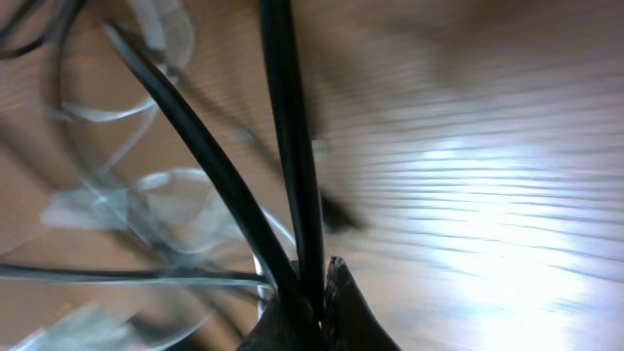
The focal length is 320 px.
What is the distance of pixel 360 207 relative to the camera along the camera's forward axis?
0.178m

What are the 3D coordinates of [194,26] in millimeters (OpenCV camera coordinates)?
(-67, -87, 185)

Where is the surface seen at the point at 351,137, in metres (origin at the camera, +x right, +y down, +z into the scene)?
(0.021, -0.018, 0.161)

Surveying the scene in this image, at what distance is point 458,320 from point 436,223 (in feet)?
0.208

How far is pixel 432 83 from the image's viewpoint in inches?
5.04

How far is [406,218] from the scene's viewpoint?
0.164m

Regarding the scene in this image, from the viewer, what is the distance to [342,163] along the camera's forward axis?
171 mm

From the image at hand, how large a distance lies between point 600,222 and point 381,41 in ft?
0.357

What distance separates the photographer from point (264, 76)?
174 mm

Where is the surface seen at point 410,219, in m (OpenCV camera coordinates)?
(0.052, 0.024, 0.163)

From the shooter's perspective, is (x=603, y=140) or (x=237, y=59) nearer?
(x=603, y=140)

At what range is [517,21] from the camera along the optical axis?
0.345 feet

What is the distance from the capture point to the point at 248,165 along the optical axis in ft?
0.704

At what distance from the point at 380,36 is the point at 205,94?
124mm

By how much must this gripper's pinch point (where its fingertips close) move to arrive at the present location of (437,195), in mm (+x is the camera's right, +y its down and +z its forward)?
(60, -25, 54)

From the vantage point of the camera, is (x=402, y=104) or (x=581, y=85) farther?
(x=402, y=104)

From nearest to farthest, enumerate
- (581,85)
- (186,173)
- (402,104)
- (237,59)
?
(581,85), (402,104), (237,59), (186,173)

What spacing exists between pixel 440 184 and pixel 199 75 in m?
0.158

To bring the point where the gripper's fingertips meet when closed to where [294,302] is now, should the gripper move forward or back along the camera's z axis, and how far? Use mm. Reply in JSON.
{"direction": "back", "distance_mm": 23}

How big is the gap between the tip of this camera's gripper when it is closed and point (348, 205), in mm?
92

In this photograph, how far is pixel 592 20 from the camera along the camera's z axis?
0.095 meters

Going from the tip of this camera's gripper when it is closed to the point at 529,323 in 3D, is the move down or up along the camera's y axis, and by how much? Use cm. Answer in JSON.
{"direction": "down", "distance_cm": 3.7}

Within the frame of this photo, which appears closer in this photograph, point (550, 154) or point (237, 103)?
point (550, 154)

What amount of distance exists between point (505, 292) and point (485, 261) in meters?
0.019

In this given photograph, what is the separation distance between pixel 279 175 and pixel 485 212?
11.6 centimetres

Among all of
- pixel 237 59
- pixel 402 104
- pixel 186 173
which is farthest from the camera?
pixel 186 173

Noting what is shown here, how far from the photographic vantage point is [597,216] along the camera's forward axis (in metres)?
0.117
